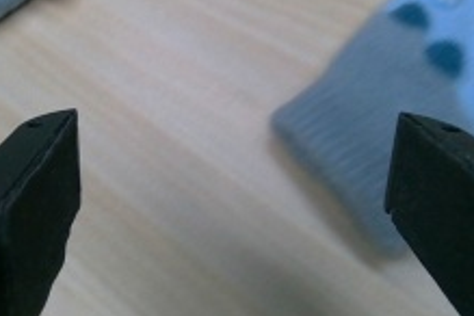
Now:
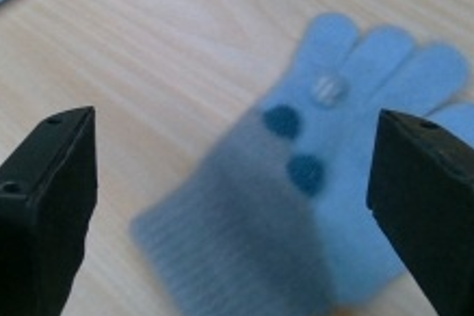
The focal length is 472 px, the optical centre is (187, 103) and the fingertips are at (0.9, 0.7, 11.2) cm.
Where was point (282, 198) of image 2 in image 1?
[421, 84]
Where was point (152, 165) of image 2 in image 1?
[277, 76]
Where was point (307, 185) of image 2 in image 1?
[452, 64]
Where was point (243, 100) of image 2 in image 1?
[358, 16]
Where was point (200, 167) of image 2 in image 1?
[330, 67]
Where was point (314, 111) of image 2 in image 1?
[439, 10]
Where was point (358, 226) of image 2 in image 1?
out of view
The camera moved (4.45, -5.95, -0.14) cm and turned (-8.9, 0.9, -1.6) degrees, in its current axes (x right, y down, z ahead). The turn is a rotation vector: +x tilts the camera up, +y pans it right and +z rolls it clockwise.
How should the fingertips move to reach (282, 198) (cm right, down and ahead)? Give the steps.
Match in image 1: (421, 84)
Lens distortion: small
With the camera's turn undone = (421, 84) rotated by (8.9, -0.9, 1.6) degrees = (417, 17)
Shift in y = 17 − 198 = -181 px
Pixels from centre = 17 − 103 = -86 px
Depth = (focal length × move down − pixels from centre × move ahead) / shift = (472 × (-5.95) − (-86) × (-0.14)) / (-181) = (-2808.4 − 12.04) / (-181) = -2820.44 / (-181) = 15.6 cm
Right of the camera = (x − centre x) × depth / focal length = (282 − 187) × 15.6 / 472 = 3.1 cm
Down from the camera = (y − centre y) × depth / focal length = (198 − 103) × 15.6 / 472 = 3.1 cm
From the fingertips = (right, down, depth) − fingertips = (3.1, 3.1, 15.6) − (0.9, 0.7, 11.2) = (2.2, 2.4, 4.4) cm
Is that point where the fingertips would close? no
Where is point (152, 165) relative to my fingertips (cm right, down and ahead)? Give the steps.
Match in image 1: (277, 76)
Lens distortion: small
With the camera's turn undone = (277, 76) rotated by (8.9, -0.9, 1.6) degrees = (273, 4)
Shift in y = 4 − 165 = -161 px
Pixels from centre = 4 − 103 = -99 px
Depth = (focal length × move down − pixels from centre × move ahead) / shift = (472 × (-5.95) − (-99) × (-0.14)) / (-161) = (-2808.4 − 13.86) / (-161) = -2822.26 / (-161) = 17.5 cm
Right of the camera = (x − centre x) × depth / focal length = (152 − 187) × 17.5 / 472 = -1.3 cm
Down from the camera = (y − centre y) × depth / focal length = (165 − 103) × 17.5 / 472 = 2.3 cm
From the fingertips = (right, down, depth) − fingertips = (-1.3, 2.3, 17.5) − (0.9, 0.7, 11.2) = (-2.2, 1.6, 6.3) cm
Is that point where the fingertips would close? no
